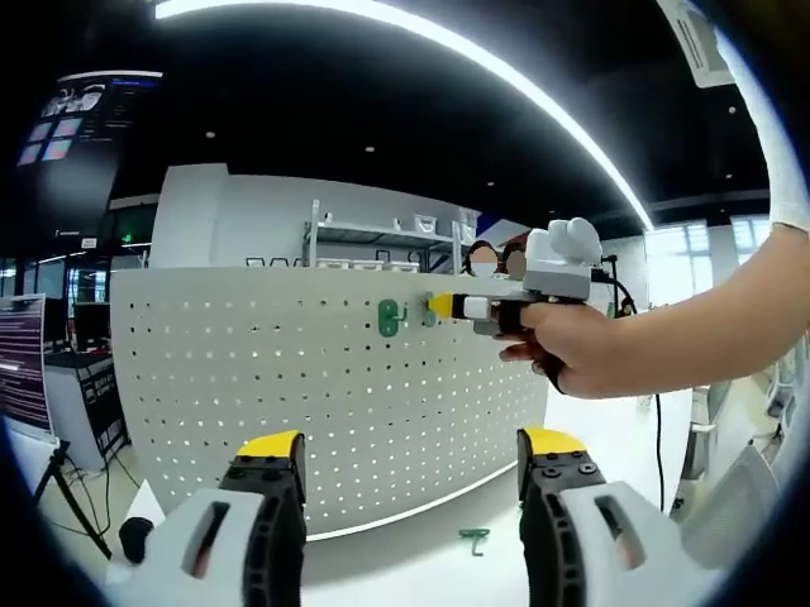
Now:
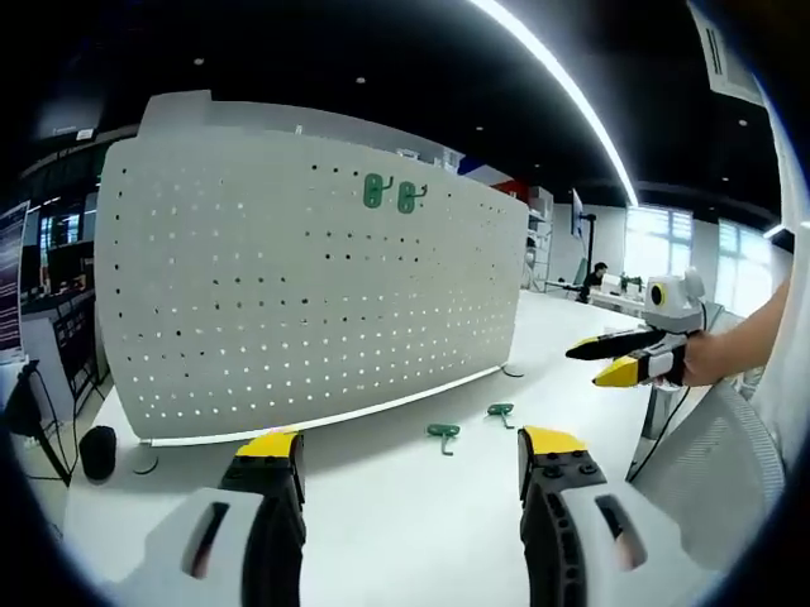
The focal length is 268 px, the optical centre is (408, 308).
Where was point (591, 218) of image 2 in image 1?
[612, 258]
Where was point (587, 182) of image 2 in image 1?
[602, 217]
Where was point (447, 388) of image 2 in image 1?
[477, 486]
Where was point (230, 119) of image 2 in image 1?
[248, 193]
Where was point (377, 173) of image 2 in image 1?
[391, 299]
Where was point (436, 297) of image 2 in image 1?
[462, 409]
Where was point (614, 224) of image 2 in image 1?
[634, 255]
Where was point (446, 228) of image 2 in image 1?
[468, 339]
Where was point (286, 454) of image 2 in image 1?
on the gripper
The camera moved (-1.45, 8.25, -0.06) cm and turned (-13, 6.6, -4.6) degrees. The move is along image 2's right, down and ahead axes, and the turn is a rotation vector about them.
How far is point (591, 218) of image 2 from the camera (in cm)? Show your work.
Match in image 1: (612, 258)
Lens distortion: too large to triangulate
Depth by eye ~ 174.8 cm
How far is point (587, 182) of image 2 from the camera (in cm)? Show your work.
Match in image 1: (602, 217)
Lens distortion: too large to triangulate
Depth by eye ~ 375.8 cm
